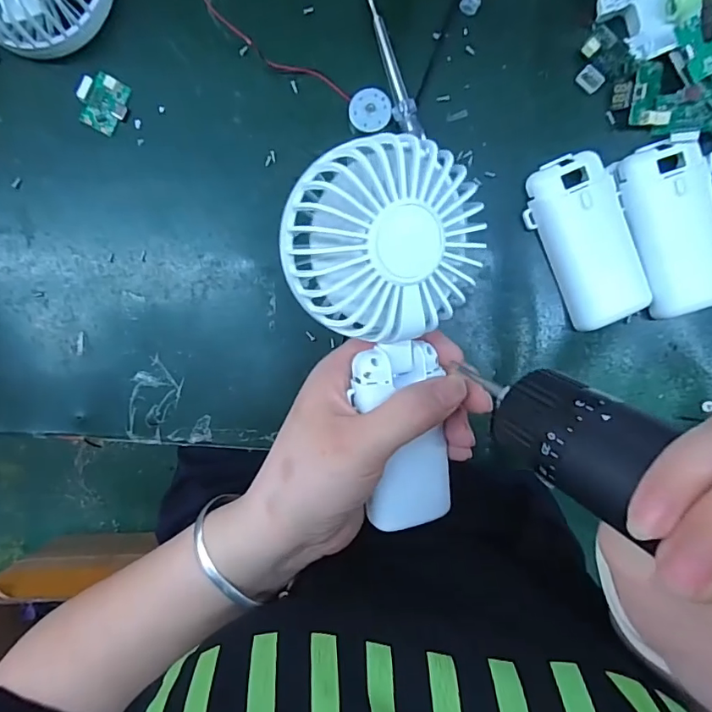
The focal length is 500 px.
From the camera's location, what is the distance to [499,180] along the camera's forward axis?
30.3 centimetres

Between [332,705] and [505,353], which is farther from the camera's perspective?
[505,353]

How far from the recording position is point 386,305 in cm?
21.5

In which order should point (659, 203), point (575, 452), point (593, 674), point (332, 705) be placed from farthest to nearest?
point (659, 203), point (593, 674), point (332, 705), point (575, 452)

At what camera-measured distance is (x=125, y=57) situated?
297 mm

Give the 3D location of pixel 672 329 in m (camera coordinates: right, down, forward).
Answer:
(0.185, -0.014, 0.311)

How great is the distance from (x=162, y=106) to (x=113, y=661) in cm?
31.0

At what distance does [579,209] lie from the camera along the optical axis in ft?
0.942

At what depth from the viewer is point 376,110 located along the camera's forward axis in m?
0.290

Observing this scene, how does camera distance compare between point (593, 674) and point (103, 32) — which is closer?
point (593, 674)

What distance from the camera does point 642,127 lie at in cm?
29.8

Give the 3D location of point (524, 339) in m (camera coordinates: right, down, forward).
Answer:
(0.099, -0.009, 0.306)

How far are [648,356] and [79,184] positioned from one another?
36.0 cm

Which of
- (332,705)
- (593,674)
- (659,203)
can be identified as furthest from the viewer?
(659,203)

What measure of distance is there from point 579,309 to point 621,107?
11.1 centimetres

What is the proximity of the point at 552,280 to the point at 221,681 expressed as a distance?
26.6cm

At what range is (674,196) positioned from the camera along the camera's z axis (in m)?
0.291

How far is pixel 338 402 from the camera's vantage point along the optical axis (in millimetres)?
235

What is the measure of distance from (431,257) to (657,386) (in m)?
0.186

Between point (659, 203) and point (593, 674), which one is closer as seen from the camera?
point (593, 674)

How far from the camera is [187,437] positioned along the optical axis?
0.307 m

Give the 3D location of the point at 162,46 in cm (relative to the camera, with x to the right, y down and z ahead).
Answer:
(-11.5, -18.3, 29.9)

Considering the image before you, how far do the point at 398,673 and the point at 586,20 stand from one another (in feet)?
1.131
